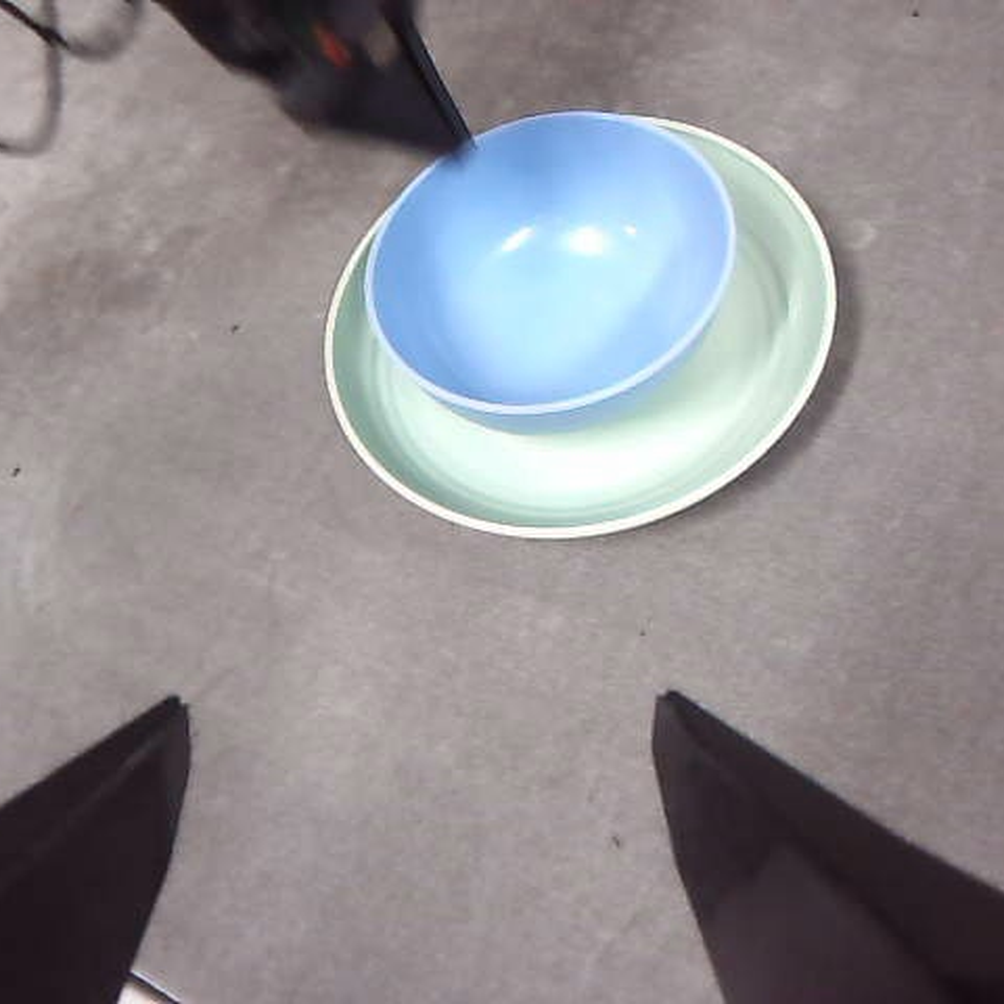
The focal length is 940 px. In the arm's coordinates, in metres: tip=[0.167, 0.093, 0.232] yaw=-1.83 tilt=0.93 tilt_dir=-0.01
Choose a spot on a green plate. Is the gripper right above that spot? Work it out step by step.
Green plate: pixel (626, 471)
Where the gripper would land: (620, 911)
Gap right in the image: about 0.019 m
Gap up in the image: about 0.156 m
Image right, in the arm's axes = (cos(yaw), sin(yaw)) = (cos(-1.83), sin(-1.83)) = (-0.256, -0.967)
Image up, in the arm's axes = (-sin(yaw), cos(yaw)) = (0.967, -0.256)
Move = gap right * image right + gap up * image up = 0.019 * (-0.256, -0.967) + 0.156 * (0.967, -0.256) = (0.146, -0.058) m
New position = tip + move = (0.167, 0.093) + (0.146, -0.058) = (0.313, 0.035) m
Length of the move = sqrt(0.146^2 + (-0.058)^2) = 0.157 m
Lined up (within 0.02 m)? 0.157 >= 0.02, so no
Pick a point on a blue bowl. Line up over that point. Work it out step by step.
Blue bowl: pixel (553, 262)
Where the gripper would land: (620, 911)
Gap right in the image: about -0.003 m
Gap up in the image: about 0.263 m
Image right, in the arm's axes = (cos(yaw), sin(yaw)) = (cos(-1.83), sin(-1.83)) = (-0.256, -0.967)
Image up, in the arm's axes = (-sin(yaw), cos(yaw)) = (0.967, -0.256)
Move = gap right * image right + gap up * image up = -0.003 * (-0.256, -0.967) + 0.263 * (0.967, -0.256) = (0.255, -0.064) m
New position = tip + move = (0.167, 0.093) + (0.255, -0.064) = (0.422, 0.029) m
Length of the move = sqrt(0.255^2 + (-0.064)^2) = 0.263 m
Already lined up (within 0.02 m)? 0.263 >= 0.02, so no
